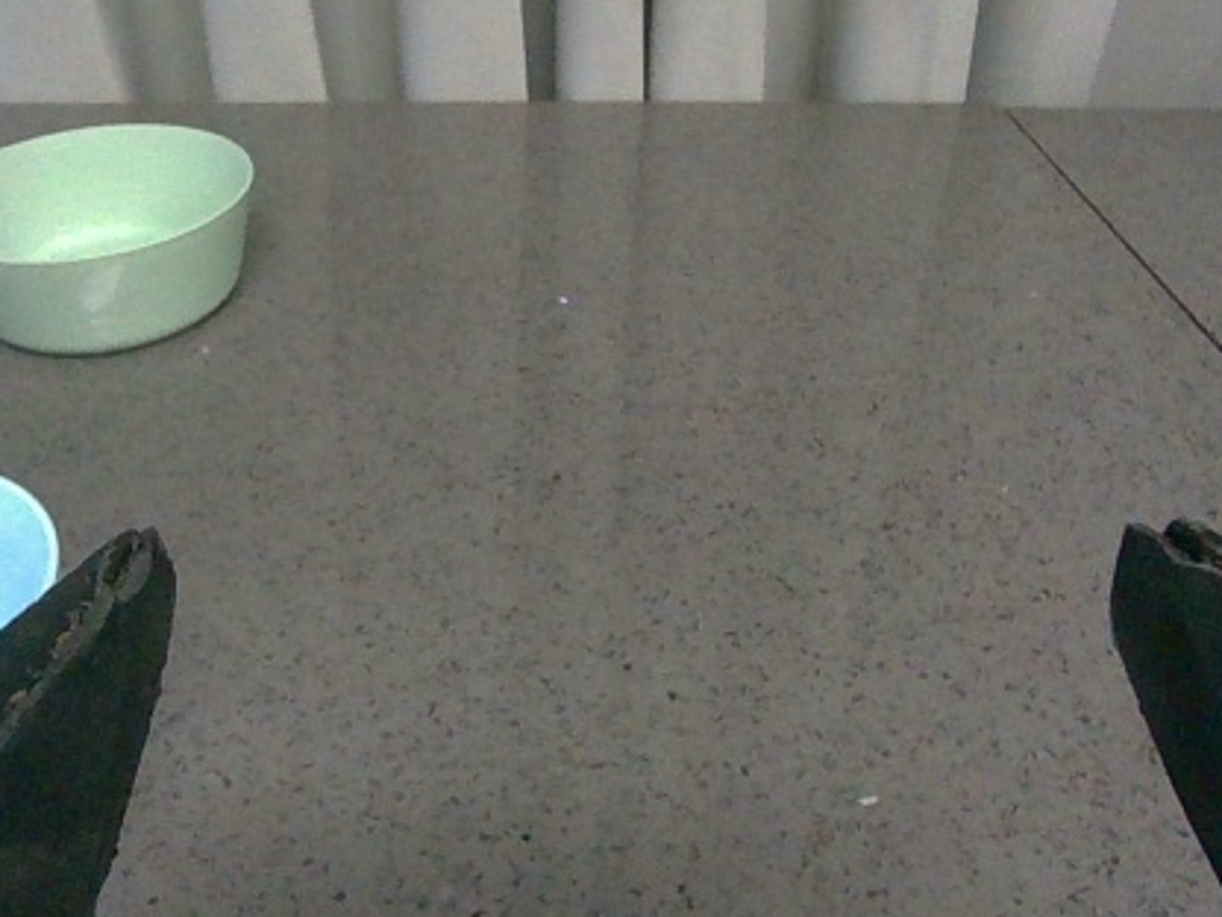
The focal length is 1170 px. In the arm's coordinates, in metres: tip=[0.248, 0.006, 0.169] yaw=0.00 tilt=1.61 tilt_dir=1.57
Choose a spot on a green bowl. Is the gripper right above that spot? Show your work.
Green bowl: pixel (48, 268)
Spot straight below the gripper: below the picture
Offset right in the picture ≈ -0.164 m
Offset up in the picture ≈ 0.262 m
Picture right, in the arm's axes = (cos(yaw), sin(yaw)) = (cos(0.00), sin(0.00)) = (1.000, 0.000)
Picture up, in the arm's axes = (-sin(yaw), cos(yaw)) = (0.000, 1.000)
Move = offset right · picture right + offset up · picture up = -0.164 · (1.000, 0.000) + 0.262 · (0.000, 1.000) = (-0.164, 0.262) m
Target = tip + move = (0.248, 0.006) + (-0.164, 0.262) = (0.084, 0.268) m
Distance to move = √((-0.164)² + 0.262²) = 0.309 m
Lined up (within 0.02 m)? 0.309 ≥ 0.02, so no
